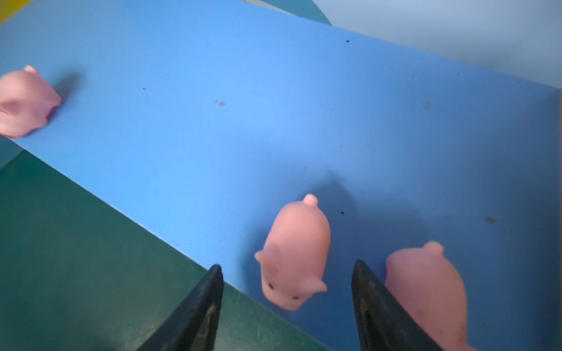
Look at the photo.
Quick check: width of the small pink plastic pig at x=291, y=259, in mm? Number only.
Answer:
31
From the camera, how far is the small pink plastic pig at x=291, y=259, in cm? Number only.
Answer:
9.0
